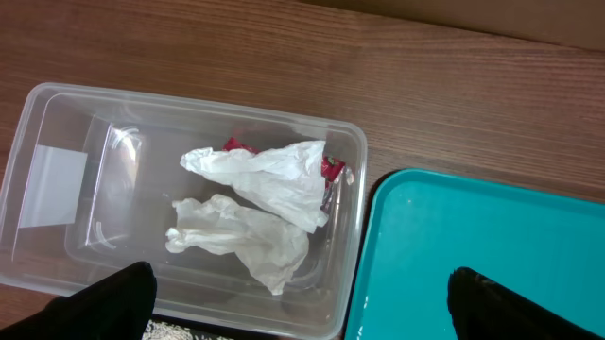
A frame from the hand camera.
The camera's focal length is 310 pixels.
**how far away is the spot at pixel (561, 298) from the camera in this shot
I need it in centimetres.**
~33.7 cm

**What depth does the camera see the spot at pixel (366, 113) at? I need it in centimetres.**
~37.0 cm

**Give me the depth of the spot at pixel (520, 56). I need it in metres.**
~0.366 m

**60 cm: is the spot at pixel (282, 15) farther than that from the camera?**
no

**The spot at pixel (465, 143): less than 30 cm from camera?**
no

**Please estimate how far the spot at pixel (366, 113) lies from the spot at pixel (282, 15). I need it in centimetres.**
~16.4 cm

